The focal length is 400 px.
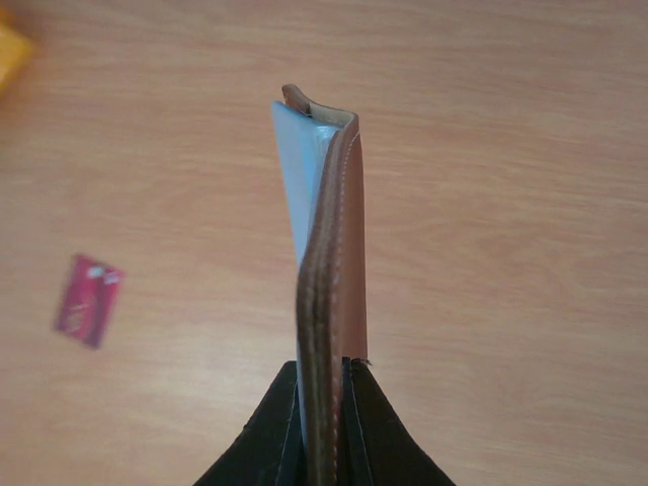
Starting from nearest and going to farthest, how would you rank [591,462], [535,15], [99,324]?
[535,15]
[591,462]
[99,324]

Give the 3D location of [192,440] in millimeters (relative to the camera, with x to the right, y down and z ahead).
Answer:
(-125, 196, 384)

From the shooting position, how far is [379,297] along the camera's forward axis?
346 mm

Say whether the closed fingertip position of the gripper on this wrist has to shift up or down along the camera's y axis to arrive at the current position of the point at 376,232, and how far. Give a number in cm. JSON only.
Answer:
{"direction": "up", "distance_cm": 4.0}

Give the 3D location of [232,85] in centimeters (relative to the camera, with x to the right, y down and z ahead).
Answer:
(-7.7, -13.5, 34.6)

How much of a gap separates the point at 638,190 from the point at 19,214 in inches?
21.71

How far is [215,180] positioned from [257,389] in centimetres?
19.6

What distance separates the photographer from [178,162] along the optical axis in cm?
36.0

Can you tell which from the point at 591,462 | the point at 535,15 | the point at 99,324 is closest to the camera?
the point at 535,15

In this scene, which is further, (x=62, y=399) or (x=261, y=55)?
(x=62, y=399)

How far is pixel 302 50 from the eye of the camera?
0.34 meters

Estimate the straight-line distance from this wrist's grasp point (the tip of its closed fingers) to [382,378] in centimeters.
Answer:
27.7

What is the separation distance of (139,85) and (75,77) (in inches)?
2.55

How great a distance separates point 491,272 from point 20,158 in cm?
44.9

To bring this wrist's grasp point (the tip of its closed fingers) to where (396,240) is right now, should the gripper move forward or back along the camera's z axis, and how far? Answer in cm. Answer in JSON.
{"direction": "forward", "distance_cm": 24.4}

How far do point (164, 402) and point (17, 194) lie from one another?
0.816 ft

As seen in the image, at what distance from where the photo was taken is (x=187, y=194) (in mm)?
361

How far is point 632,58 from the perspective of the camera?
0.990 feet

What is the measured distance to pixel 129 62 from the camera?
35.7cm

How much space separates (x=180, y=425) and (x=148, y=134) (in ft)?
0.92

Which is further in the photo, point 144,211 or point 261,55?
point 144,211

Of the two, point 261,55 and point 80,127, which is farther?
point 80,127

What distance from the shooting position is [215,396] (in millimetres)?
377

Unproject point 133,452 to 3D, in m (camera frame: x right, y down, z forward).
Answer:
(-0.188, 0.213, 0.395)

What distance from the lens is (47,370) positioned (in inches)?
15.74

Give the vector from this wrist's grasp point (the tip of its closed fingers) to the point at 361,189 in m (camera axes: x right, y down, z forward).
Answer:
(0.034, -0.076, 0.240)

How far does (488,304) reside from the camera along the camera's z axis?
33.4 cm
